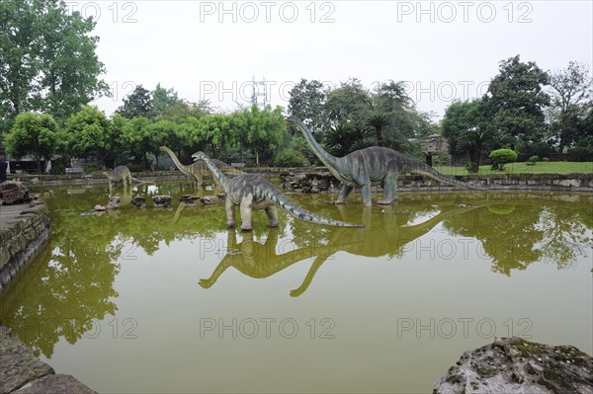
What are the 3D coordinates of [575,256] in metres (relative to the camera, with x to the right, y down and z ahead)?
(3.84, 0.82, 5.17)

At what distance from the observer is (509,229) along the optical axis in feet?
22.9

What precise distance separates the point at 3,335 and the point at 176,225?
5.32 metres

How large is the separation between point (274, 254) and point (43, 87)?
30738 mm

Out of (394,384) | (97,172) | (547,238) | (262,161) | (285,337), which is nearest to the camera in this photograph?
(394,384)

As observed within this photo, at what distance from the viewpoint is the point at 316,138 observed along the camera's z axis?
96.0 ft

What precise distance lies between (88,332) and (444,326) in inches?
117

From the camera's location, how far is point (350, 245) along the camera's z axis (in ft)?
19.3

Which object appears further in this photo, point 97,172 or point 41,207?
point 97,172

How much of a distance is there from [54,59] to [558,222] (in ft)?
108

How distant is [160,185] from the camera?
1930cm

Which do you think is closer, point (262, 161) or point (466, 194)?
point (466, 194)

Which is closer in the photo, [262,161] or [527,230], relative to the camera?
[527,230]

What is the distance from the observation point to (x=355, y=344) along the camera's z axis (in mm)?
2805

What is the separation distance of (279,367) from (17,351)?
1644 millimetres

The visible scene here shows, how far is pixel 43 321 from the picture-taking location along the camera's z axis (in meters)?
3.41

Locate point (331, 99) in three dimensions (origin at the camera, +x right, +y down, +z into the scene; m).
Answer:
(2.96, -8.24, 31.70)

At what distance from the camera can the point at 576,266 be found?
15.5 feet

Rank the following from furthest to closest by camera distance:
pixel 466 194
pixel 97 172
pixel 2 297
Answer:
pixel 97 172
pixel 466 194
pixel 2 297

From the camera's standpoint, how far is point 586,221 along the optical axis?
25.4ft

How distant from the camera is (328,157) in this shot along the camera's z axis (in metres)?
9.59

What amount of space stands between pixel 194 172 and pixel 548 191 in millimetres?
13827

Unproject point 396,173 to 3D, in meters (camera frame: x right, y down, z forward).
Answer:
(2.79, -0.66, 10.46)
